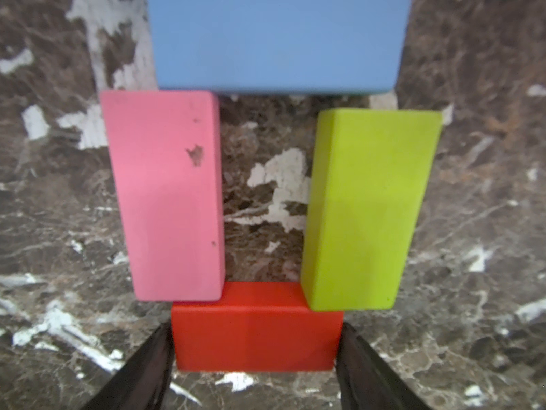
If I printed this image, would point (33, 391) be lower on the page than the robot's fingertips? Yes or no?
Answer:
Yes.
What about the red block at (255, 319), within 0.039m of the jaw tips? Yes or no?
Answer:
Yes.
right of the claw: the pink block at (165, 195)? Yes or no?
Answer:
No.
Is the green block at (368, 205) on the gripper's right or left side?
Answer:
Confirmed: right.
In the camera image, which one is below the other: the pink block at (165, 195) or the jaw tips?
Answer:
In the camera image, the jaw tips are below the pink block at (165, 195).
